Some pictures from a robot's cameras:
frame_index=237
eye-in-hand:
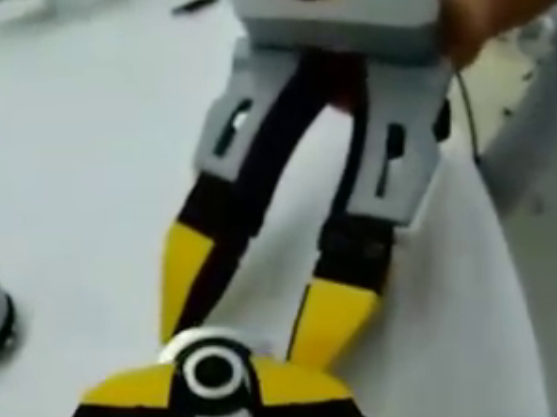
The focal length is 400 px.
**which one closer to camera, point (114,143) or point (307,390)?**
point (307,390)

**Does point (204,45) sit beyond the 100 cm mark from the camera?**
nope

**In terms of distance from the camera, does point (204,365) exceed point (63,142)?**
nope

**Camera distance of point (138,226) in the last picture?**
19.9 cm

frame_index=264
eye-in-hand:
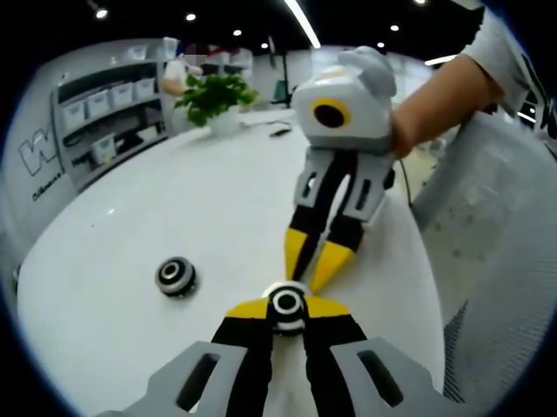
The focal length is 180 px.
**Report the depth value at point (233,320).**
8.2 cm

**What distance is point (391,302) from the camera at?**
12.5 cm

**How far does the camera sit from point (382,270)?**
15.5 cm

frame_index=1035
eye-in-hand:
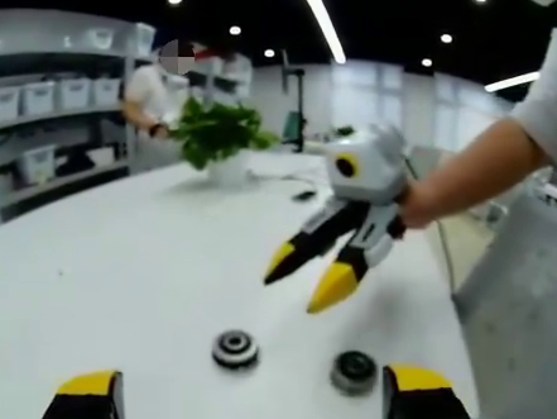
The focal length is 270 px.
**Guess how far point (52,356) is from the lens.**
17.3 cm

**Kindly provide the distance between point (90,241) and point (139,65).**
255.7 cm

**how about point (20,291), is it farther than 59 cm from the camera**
nope

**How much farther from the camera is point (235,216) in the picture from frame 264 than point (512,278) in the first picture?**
5.8 cm

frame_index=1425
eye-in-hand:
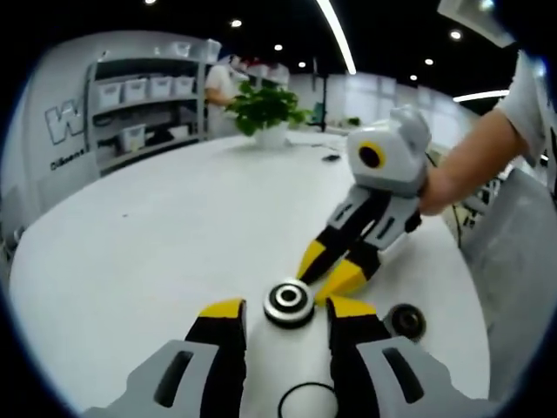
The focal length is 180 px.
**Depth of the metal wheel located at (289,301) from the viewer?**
13.4 cm

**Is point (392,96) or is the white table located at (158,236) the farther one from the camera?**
point (392,96)

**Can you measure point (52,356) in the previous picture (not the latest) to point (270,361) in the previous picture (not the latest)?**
23.4 cm

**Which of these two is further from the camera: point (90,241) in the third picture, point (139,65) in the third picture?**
point (139,65) in the third picture

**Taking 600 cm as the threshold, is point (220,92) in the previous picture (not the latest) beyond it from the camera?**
nope

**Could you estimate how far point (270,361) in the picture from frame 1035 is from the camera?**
21.9 cm

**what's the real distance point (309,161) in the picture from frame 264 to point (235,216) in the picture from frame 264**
12.6 cm

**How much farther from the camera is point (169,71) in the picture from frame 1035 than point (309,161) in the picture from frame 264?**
130.7 cm

